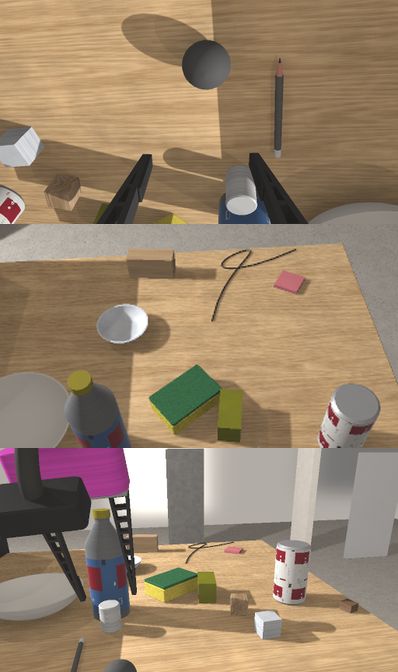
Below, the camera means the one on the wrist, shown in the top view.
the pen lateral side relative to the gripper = right
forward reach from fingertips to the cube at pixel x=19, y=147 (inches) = 5.6
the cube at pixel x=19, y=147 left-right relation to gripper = left
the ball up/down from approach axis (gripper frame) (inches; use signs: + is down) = -1.5
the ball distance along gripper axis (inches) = 3.2
